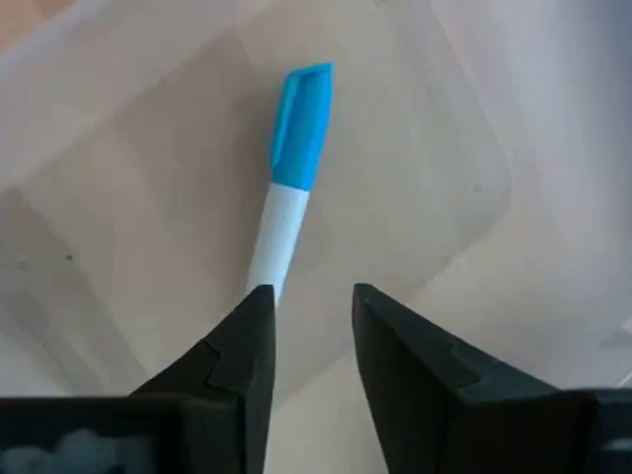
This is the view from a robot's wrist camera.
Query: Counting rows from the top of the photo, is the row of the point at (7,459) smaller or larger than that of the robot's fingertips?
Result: Larger
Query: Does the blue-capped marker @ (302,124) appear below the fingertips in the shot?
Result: No
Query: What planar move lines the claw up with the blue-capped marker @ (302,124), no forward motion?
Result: Left: 0.5 cm, up: 4.3 cm
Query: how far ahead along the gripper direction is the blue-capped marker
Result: About 2.9 cm
